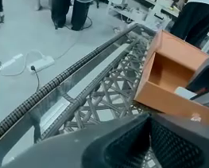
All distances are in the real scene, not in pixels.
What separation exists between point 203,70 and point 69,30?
1575mm

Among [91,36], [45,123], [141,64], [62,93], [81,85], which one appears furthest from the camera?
[91,36]

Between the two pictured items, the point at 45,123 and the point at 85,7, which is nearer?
the point at 45,123

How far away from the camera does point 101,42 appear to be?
1.475 metres

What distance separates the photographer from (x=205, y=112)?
0.174 meters

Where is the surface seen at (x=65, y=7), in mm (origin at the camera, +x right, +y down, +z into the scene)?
(-524, -871, 1300)

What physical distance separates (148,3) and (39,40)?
6.950ft

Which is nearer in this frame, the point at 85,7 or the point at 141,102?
the point at 141,102

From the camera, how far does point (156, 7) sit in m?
1.484

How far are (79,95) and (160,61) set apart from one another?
0.205 metres

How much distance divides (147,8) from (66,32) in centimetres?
175.0

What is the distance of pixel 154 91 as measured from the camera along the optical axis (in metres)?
0.191

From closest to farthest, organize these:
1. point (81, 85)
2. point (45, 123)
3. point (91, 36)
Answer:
point (45, 123), point (81, 85), point (91, 36)

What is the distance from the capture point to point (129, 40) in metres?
0.382

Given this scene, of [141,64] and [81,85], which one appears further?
[141,64]

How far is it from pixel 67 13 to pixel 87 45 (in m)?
0.545

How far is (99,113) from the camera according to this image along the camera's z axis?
212mm

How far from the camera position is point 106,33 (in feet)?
5.356

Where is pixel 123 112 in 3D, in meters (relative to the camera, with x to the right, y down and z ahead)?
(0.033, 0.053, 0.222)

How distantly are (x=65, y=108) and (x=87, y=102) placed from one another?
0.125 feet

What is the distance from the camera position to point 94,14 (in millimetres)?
1942

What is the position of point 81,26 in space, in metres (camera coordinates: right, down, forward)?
(-0.330, -0.715, 1.483)

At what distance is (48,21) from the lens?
1478 millimetres
